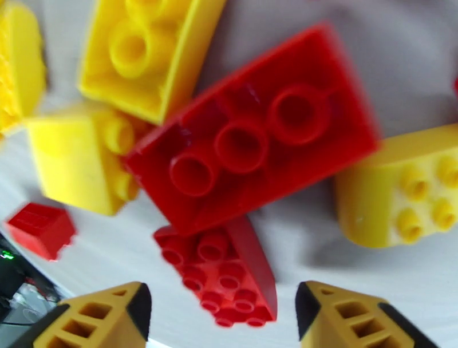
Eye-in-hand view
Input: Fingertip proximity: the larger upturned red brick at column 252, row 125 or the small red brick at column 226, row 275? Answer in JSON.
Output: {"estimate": "small red brick"}
